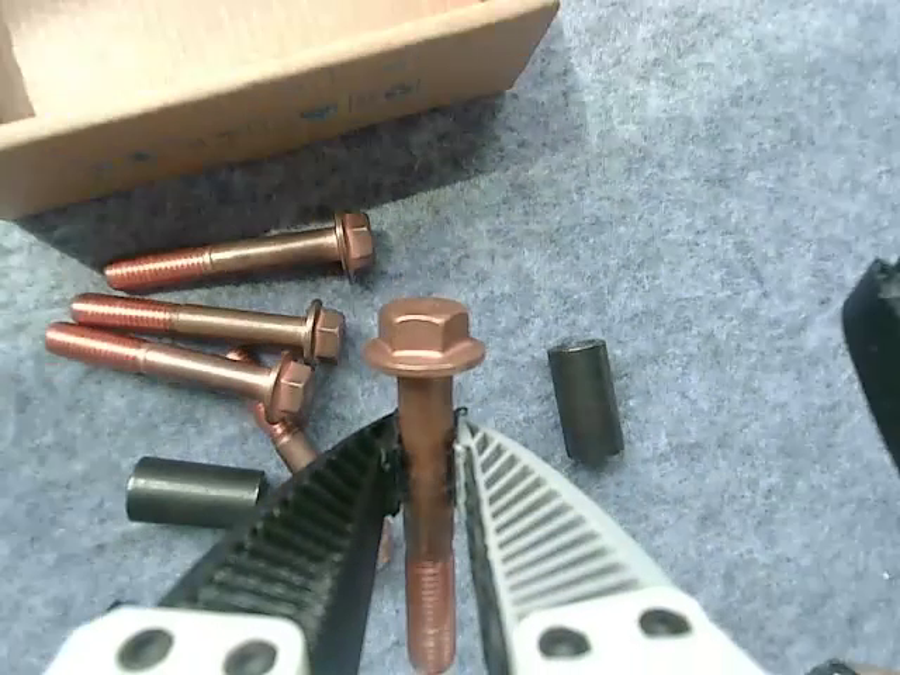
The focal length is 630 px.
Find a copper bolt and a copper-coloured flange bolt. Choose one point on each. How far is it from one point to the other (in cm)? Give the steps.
Copper bolt: at (314, 333), depth ≈ 17.5 cm
Copper-coloured flange bolt: at (345, 245), depth ≈ 17.5 cm
Offset across the image ≈ 2.6 cm
Depth offset = 17.5 - 17.5 = 0.0 cm
Total distance = √(offset across the image² + depth offset²) = √(2.6² + 0.0²) = 2.6 cm
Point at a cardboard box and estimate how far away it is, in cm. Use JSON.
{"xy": [248, 97], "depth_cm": 14.2}
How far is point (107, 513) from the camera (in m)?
0.184
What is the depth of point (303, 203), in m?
0.191
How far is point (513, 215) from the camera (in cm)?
19.9
